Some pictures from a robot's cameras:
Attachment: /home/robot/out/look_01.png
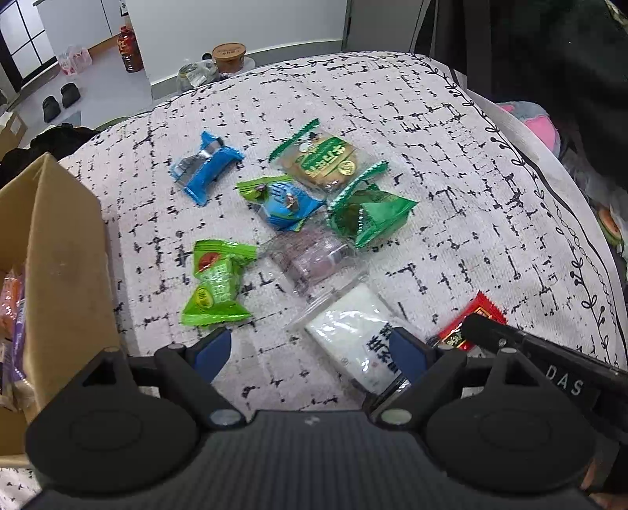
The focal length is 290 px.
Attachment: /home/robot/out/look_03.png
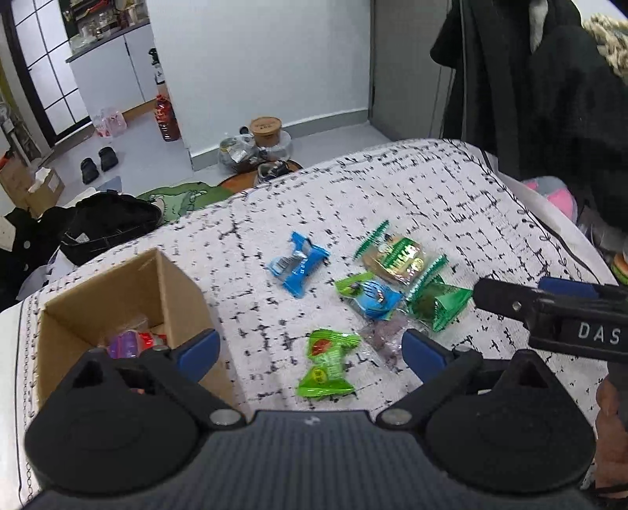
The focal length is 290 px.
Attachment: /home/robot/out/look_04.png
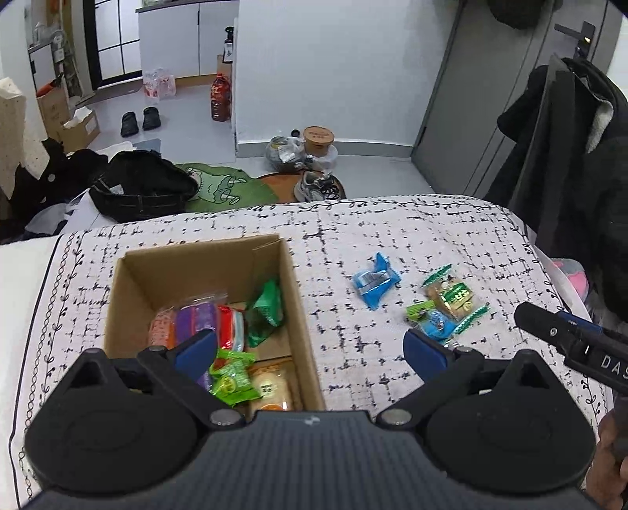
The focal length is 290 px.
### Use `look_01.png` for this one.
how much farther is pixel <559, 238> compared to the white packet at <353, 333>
Estimated 2.7 centimetres.

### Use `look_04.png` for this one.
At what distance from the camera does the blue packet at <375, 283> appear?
31.9 centimetres from the camera.

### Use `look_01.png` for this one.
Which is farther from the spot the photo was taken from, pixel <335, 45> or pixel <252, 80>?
The farther one is pixel <335, 45>.

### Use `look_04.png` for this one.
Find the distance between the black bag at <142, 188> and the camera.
82.9 centimetres or so.

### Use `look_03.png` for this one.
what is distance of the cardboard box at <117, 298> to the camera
Around 22.6 centimetres.

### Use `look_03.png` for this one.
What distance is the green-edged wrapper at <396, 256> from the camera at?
Estimated at 27.7 centimetres.

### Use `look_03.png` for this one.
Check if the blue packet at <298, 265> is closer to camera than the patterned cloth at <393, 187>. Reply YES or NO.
YES.

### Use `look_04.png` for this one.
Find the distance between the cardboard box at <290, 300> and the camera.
Around 23.4 centimetres.

